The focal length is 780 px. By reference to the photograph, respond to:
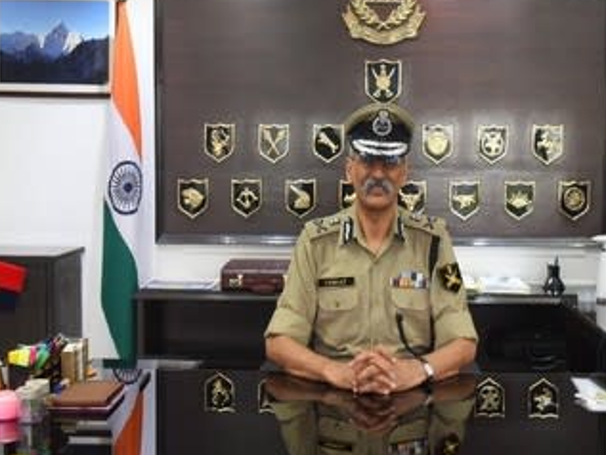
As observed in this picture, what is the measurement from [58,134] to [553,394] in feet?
11.3

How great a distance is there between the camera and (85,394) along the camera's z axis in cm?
166

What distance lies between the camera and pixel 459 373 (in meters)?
1.98

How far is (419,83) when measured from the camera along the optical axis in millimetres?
4205

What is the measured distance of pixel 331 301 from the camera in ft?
7.45

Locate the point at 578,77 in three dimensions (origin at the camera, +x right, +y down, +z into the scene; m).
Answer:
(1.49, -0.81, 4.12)

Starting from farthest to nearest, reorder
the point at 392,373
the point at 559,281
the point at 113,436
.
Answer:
the point at 559,281 → the point at 392,373 → the point at 113,436

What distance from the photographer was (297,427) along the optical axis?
152cm

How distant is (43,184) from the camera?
4458mm

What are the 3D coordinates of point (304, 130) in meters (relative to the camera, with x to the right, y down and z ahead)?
(0.01, -0.53, 4.29)

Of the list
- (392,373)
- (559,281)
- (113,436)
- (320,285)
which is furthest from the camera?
(559,281)

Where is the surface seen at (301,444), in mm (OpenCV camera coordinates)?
(-2, 390, 1410)

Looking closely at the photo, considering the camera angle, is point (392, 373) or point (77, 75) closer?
point (392, 373)

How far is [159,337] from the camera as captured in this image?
4.40 metres

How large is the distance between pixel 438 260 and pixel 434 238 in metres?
0.08

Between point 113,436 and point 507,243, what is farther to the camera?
point 507,243

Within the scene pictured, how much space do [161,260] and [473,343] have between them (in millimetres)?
2626

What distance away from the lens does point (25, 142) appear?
14.6ft

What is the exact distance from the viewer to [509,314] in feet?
13.8

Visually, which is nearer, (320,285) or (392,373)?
(392,373)

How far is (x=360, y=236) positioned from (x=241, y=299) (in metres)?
1.78

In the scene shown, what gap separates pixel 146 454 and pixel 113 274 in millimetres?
2962

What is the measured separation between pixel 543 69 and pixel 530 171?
55cm
